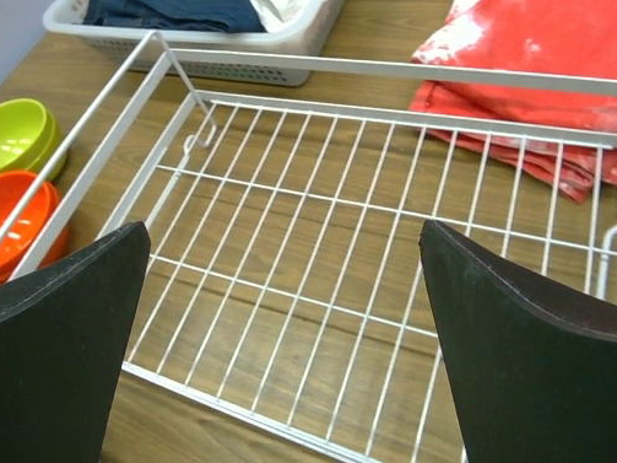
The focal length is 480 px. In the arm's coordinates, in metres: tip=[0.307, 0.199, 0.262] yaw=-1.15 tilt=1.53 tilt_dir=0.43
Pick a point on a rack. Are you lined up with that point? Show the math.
Rack: pixel (293, 328)
Where the gripper would land, going straight down: (385, 405)
Gap right in the picture ~ -0.066 m
Gap up in the picture ~ 0.061 m
Picture right, in the arm's axes = (cos(yaw), sin(yaw)) = (cos(-1.15), sin(-1.15)) = (0.408, -0.913)
Picture up, in the arm's axes = (-sin(yaw), cos(yaw)) = (0.913, 0.408)
Move = gap right * picture right + gap up * picture up = -0.066 * (0.408, -0.913) + 0.061 * (0.913, 0.408) = (0.029, 0.085) m
Target = tip + move = (0.307, 0.199) + (0.029, 0.085) = (0.336, 0.284) m
Distance to move = sqrt(0.029**2 + 0.085**2) = 0.090 m
Lined up (within 0.02 m)? 0.090 >= 0.02, so no
